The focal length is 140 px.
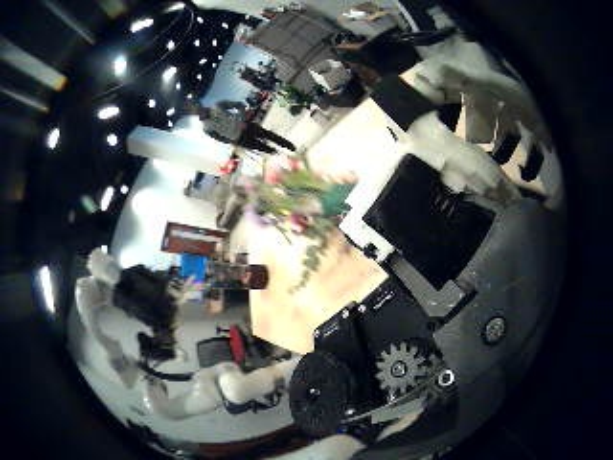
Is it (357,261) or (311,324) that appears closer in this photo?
(357,261)

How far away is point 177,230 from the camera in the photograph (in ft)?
10.902

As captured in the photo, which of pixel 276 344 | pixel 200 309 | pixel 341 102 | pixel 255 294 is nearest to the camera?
pixel 276 344

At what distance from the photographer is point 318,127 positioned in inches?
71.22

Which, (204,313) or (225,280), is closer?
(225,280)

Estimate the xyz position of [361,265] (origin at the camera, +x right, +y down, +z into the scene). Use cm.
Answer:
(14.2, 9.2, 32.3)

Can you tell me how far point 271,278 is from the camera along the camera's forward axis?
2.072ft

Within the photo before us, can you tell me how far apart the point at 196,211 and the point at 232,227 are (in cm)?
124.4

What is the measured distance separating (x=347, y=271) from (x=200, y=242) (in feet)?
14.772

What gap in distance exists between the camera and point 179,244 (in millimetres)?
3211

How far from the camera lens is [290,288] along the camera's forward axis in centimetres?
51.3

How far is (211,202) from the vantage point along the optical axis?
4202mm

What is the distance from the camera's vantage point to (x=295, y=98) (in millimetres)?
1344

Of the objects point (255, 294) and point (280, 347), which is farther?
point (280, 347)

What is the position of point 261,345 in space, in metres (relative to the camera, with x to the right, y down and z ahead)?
(-0.621, 1.843, 1.779)

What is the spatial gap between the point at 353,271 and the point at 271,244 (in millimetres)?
442

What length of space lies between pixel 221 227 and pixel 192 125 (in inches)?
146.60

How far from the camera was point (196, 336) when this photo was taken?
1681 mm

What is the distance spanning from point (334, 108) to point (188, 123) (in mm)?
4937

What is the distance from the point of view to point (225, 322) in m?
2.166

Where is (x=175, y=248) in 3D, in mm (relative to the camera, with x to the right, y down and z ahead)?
(-3432, 585, 3096)

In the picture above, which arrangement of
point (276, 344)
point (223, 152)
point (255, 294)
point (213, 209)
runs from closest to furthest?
point (276, 344) < point (255, 294) < point (223, 152) < point (213, 209)

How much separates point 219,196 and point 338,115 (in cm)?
352.0
